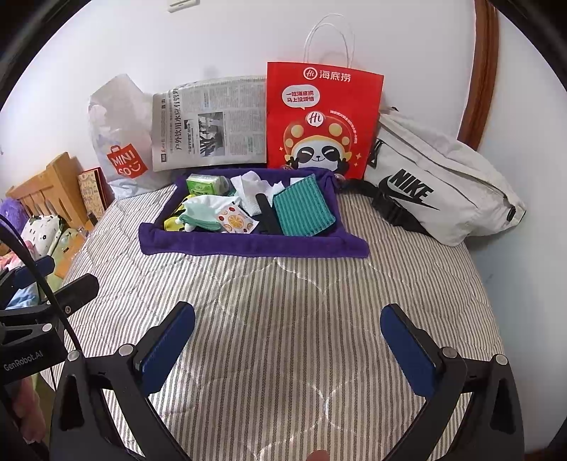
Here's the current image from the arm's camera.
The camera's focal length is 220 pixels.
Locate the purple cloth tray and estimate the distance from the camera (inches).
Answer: (x=247, y=249), 13.4 in
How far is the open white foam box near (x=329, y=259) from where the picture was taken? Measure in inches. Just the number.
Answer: No open white foam box in this image
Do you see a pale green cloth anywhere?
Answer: Yep
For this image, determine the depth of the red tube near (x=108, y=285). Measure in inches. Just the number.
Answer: Can't see any red tube
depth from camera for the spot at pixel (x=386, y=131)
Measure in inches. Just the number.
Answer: 15.1
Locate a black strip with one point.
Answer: (x=266, y=213)
